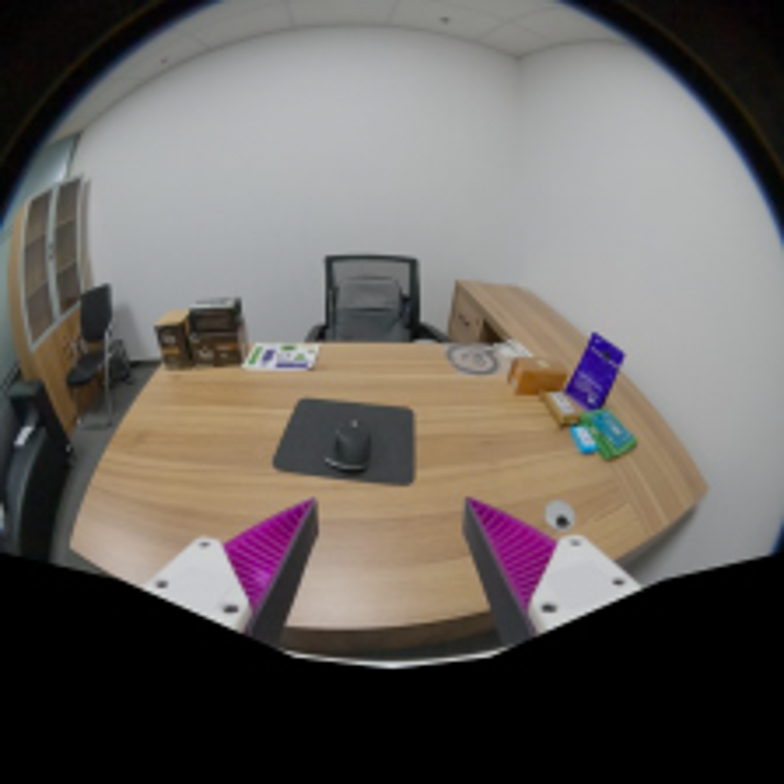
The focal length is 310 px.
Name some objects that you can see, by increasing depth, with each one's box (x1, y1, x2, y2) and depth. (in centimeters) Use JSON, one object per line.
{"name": "black computer mouse", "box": [326, 420, 371, 472], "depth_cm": 53.4}
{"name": "black mouse pad", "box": [273, 399, 413, 486], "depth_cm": 56.8}
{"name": "green packet", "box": [581, 410, 637, 458], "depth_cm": 60.2}
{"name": "blue packet", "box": [570, 424, 598, 455], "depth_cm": 62.5}
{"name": "brown cardboard box", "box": [154, 308, 192, 368], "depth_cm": 63.4}
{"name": "blue packet", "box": [564, 332, 626, 410], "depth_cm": 68.4}
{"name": "brown cardboard box", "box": [189, 318, 248, 368], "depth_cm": 69.4}
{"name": "brown cardboard box", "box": [508, 357, 567, 396], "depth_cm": 72.8}
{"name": "black chair", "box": [304, 256, 448, 343], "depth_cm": 121.4}
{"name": "wooden cabinet", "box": [448, 280, 508, 343], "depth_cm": 142.8}

